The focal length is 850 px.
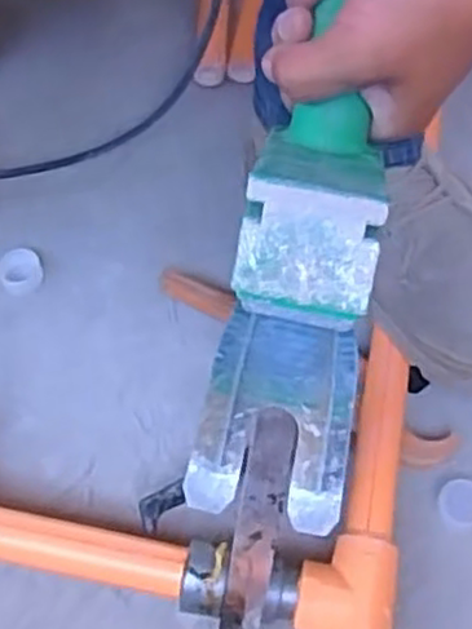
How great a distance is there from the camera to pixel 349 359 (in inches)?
14.26

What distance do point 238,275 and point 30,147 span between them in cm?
40.6

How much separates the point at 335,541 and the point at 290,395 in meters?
0.153

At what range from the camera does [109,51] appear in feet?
2.358

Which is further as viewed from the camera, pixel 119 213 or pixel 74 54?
pixel 74 54

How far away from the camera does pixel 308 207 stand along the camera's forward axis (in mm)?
301

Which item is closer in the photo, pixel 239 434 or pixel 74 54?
pixel 239 434

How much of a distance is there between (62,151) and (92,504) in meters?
0.281

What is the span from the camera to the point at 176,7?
2.388 feet

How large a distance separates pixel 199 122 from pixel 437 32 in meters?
0.374

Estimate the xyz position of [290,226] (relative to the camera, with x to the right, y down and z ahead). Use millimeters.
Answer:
(20, -32, 304)

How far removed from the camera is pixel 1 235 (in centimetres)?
62.4

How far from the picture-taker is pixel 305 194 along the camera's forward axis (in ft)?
0.985

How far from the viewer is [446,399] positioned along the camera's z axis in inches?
21.69

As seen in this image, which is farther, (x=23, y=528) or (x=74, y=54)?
(x=74, y=54)

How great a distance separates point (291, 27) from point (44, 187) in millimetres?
341

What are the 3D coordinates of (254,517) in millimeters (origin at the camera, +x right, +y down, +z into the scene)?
(9, 91, 412)

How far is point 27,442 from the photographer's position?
549 mm

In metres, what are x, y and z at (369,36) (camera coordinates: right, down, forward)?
(0.052, -0.107, 0.317)

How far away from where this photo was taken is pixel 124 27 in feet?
2.385

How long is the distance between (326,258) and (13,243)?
0.370 m

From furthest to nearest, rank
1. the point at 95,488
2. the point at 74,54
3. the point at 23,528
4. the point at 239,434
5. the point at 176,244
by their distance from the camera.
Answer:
1. the point at 74,54
2. the point at 176,244
3. the point at 95,488
4. the point at 23,528
5. the point at 239,434

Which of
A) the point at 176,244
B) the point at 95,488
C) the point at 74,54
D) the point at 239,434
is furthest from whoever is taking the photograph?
the point at 74,54
